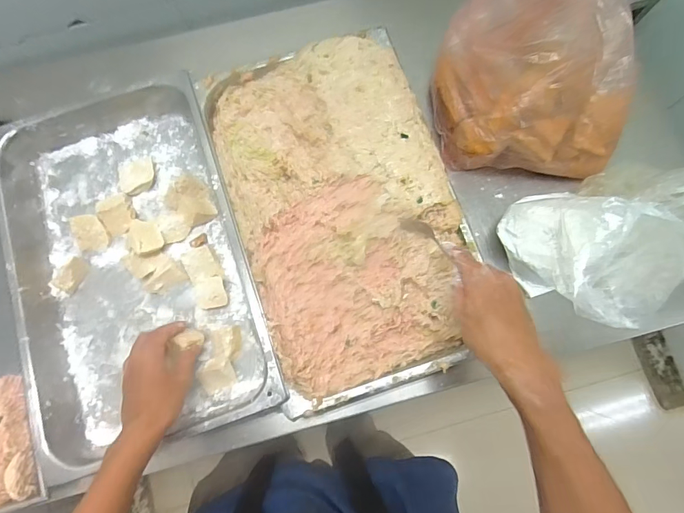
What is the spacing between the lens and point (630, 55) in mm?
557

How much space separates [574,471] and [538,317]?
0.357 metres

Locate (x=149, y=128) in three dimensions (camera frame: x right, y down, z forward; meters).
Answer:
(-0.328, -0.218, 0.691)

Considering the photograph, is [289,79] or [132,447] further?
[289,79]

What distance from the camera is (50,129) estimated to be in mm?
661

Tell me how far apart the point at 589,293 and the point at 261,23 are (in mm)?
770

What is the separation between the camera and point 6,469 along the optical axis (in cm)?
54.1

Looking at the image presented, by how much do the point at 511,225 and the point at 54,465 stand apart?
675 millimetres

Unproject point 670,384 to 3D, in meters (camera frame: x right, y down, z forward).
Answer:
(1.192, 0.464, 1.472)

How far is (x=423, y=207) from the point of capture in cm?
57.4

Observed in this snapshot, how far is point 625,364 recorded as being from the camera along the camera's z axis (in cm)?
155.1

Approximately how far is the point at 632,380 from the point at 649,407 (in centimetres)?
10.9

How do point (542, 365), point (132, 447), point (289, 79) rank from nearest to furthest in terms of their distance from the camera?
point (542, 365)
point (132, 447)
point (289, 79)

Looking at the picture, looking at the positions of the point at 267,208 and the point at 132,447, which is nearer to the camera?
the point at 132,447

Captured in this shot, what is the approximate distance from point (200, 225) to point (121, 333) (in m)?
0.199

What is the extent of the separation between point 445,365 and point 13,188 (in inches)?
28.11

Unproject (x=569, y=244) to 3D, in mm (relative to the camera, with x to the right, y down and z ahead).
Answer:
(255, -13, 454)

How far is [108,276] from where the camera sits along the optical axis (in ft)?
2.058

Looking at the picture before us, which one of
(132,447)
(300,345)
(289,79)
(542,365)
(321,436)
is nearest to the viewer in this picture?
(542,365)

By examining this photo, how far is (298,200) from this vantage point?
0.614m

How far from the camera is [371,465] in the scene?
52.2 centimetres

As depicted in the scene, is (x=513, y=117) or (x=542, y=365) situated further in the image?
(x=513, y=117)

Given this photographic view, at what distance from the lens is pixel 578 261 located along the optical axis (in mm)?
435
